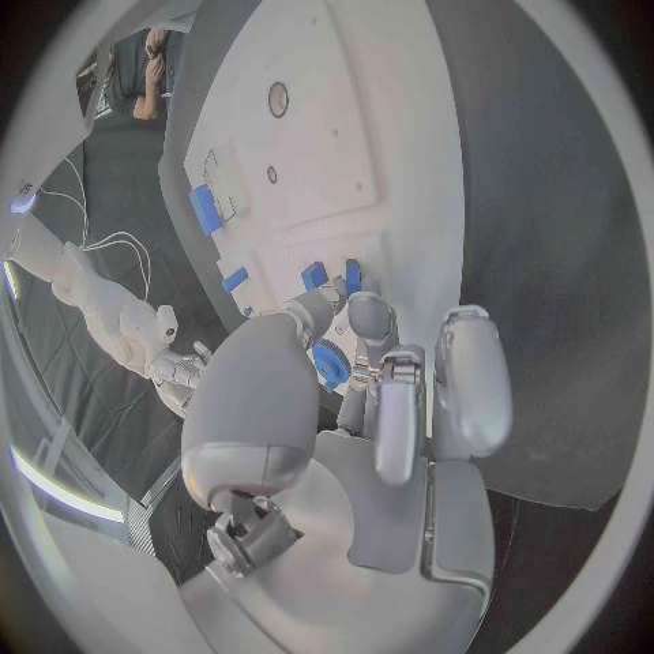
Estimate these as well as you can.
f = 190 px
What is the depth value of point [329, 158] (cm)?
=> ~10.2 cm
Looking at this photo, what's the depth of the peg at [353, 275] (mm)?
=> ~130 mm
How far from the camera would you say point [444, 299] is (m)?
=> ~0.113 m
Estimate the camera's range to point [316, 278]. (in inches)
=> ~6.1 in
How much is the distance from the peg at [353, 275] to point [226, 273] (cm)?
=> ~28.2 cm
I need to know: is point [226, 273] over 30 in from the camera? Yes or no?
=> No
